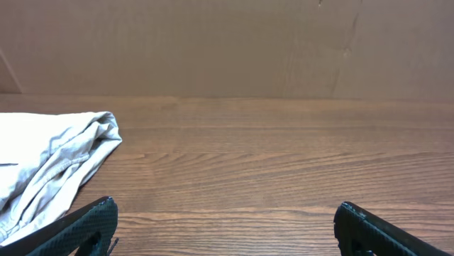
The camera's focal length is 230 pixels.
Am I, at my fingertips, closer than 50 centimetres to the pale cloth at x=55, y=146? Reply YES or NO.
YES
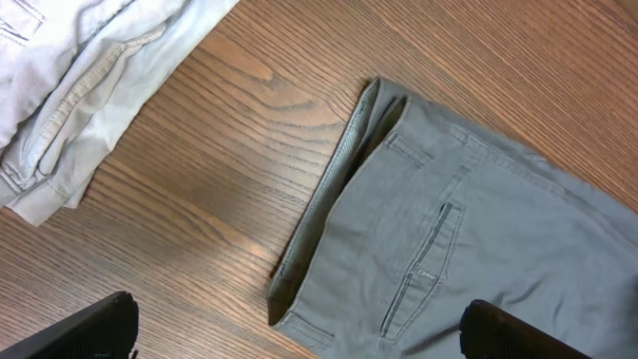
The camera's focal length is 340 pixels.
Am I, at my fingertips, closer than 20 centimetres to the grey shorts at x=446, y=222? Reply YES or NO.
NO
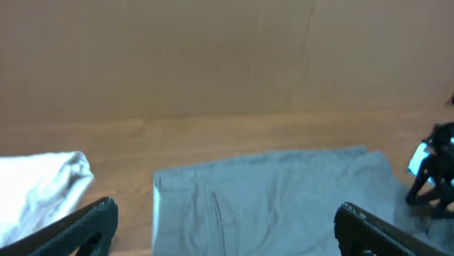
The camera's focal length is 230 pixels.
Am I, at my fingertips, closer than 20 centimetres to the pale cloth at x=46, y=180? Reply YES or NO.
NO
